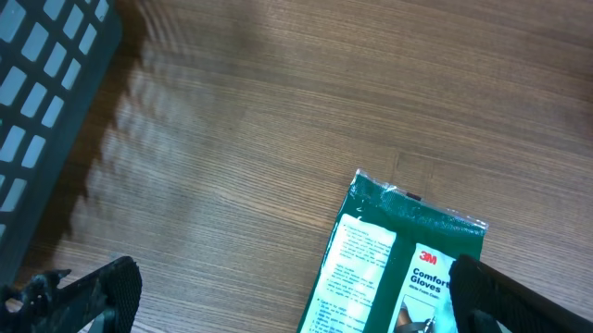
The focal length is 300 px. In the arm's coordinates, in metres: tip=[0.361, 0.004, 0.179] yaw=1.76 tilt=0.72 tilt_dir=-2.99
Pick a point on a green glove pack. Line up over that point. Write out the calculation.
Green glove pack: at (400, 239)
Going straight down, the gripper lands at: (289, 257)
Offset right in the picture ≈ 0.101 m
Offset up in the picture ≈ 0.017 m
Picture right, in the arm's axes = (cos(yaw), sin(yaw)) = (cos(1.76), sin(1.76)) = (-0.188, 0.982)
Picture up, in the arm's axes = (-sin(yaw), cos(yaw)) = (-0.982, -0.188)
Move = offset right * picture right + offset up * picture up = 0.101 * (-0.188, 0.982) + 0.017 * (-0.982, -0.188) = (-0.036, 0.096) m
Goal = tip + move = (0.361, 0.004) + (-0.036, 0.096) = (0.325, 0.100) m
Length of the move = sqrt((-0.036)^2 + 0.096^2) = 0.103 m
Lined up before moving (within 0.02 m)? 0.103 >= 0.02, so no
